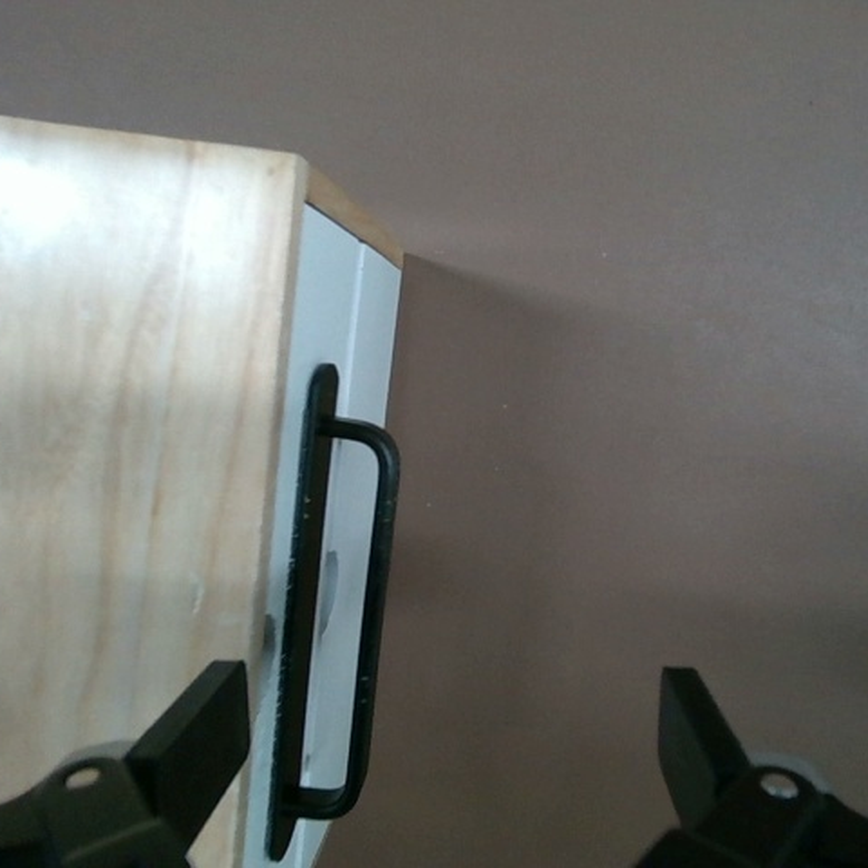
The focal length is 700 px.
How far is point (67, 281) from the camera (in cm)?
21.4
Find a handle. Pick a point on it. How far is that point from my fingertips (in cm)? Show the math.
Where the fingertips would meet: at (455, 706), depth ≈ 16.4 cm
Handle: at (295, 803), depth ≈ 26.9 cm
Ahead = object depth − fingertip depth = 26.9 − 16.4 = 10.5 cm
Right of the fingertips ≈ -6.8 cm
Down from the fingertips ≈ 7.8 cm
Straight-line distance = √(ahead² + right² + down²) = √(10.5² + (-6.8)² + 7.8²) = 14.7 cm
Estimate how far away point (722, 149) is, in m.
0.408
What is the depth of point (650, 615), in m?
0.440
